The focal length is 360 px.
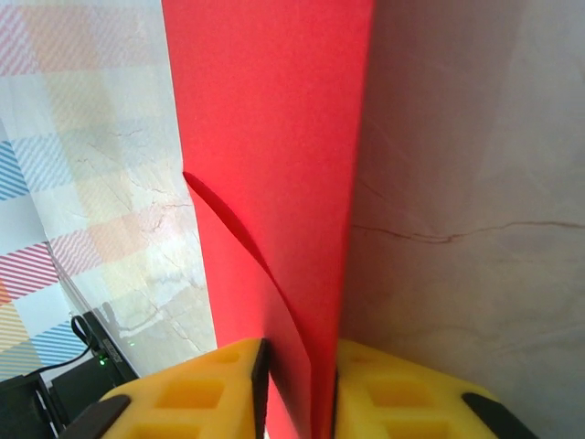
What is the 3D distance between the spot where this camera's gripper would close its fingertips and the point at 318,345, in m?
0.016

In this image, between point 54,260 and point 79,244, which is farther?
point 54,260

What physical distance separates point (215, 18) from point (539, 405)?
103mm

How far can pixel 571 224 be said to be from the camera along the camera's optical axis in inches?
1.96

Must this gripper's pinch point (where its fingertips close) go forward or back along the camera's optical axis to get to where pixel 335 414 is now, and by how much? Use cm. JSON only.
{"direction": "back", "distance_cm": 1.9}

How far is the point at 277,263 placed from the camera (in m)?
0.090

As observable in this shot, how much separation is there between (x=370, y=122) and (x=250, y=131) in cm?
3.1

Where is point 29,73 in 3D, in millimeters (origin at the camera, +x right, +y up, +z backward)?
(-190, 108, -261)

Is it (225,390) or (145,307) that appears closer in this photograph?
(225,390)

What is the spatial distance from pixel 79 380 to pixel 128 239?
26.7cm

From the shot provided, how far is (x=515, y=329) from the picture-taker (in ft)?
0.200

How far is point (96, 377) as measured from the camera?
394mm

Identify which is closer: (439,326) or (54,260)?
(439,326)

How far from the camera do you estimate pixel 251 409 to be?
69 millimetres

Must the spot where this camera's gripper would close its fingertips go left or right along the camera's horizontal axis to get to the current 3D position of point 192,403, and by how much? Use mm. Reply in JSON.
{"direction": "left", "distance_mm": 20}

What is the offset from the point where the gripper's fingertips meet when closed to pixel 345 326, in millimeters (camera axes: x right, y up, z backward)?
(13, 8, -1)

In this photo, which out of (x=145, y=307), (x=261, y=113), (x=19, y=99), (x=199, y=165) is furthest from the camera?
(x=19, y=99)

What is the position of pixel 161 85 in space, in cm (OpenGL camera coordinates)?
(-4.3, 4.6, -12.2)

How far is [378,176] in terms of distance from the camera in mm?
70

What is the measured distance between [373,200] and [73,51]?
178 mm

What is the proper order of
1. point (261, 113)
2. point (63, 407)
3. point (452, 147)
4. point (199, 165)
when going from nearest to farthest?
1. point (452, 147)
2. point (261, 113)
3. point (199, 165)
4. point (63, 407)

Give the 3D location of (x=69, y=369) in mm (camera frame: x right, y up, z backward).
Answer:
(-249, -168, -404)

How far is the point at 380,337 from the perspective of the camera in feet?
0.281

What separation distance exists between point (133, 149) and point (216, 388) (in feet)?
0.413

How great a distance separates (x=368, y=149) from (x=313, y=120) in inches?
0.48

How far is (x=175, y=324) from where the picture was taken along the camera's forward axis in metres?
0.206

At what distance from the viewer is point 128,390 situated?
0.065 m
